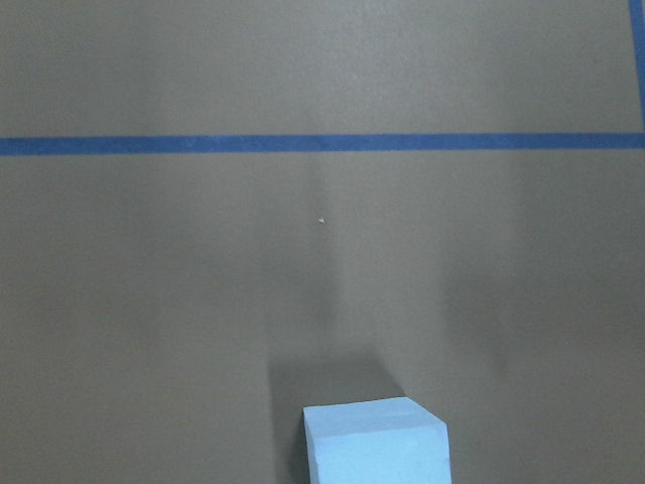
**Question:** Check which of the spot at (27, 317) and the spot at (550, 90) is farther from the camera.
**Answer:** spot at (550, 90)

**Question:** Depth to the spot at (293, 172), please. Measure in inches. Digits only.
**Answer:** 10.9

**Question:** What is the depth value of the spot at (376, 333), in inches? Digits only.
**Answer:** 10.8

